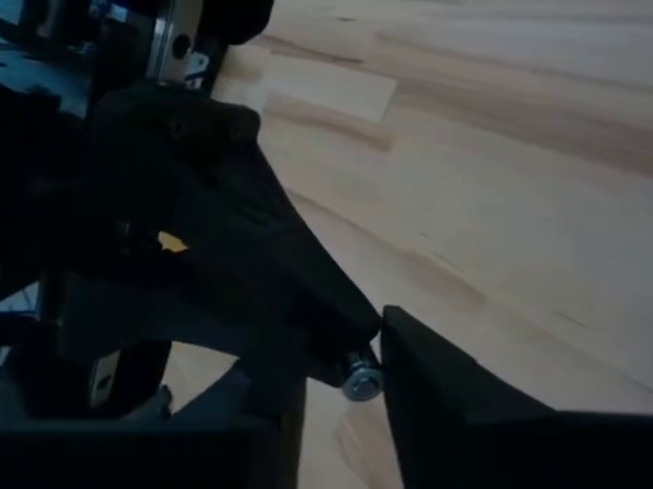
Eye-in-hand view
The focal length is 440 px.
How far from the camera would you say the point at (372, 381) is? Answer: 9.9 cm
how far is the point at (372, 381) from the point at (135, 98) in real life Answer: 8.3 cm
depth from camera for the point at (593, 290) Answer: 28.5 cm
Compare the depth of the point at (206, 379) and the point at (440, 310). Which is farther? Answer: The point at (206, 379)
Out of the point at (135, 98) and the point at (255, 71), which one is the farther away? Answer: The point at (255, 71)
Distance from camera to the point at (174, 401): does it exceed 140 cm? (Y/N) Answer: N
